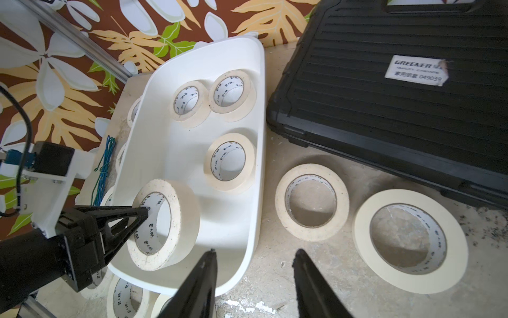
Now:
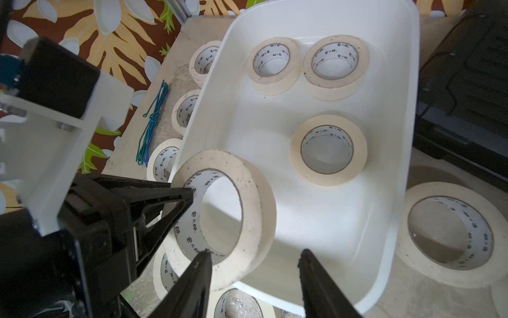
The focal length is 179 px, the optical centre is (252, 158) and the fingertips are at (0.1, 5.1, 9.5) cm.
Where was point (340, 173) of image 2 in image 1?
[238, 177]
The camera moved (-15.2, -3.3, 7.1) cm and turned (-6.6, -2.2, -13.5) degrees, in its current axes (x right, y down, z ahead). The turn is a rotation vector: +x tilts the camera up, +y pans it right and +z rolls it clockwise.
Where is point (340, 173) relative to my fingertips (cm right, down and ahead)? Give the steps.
In image 1: (238, 177)
Lens distortion: small
Without the rotation = (238, 177) rotated by (6.6, 2.2, 13.5) degrees = (243, 154)
Shift in x = 243 − 340 = -97 px
Pixels from centre = 243 − 252 = -9 px
Depth = (focal length × move right − pixels from centre × move ahead) ÷ shift = (179 × (-15.2) − (-9) × 7.1) ÷ (-97) = (-2720.8 − (-63.9)) ÷ (-97) = -2656.9 ÷ (-97) = 27.4 cm
Right of the camera = (x − centre x) × depth ÷ focal length = (340 − 252) × 27.4 ÷ 179 = 13.5 cm
Down from the camera = (y − centre y) × depth ÷ focal length = (173 − 158) × 27.4 ÷ 179 = 2.3 cm
From the fingertips = (right, down, depth) − fingertips = (13.5, 2.3, 27.4) − (0.1, 5.1, 9.5) = (13.4, -2.8, 17.9) cm
Is that point where the fingertips would close? no
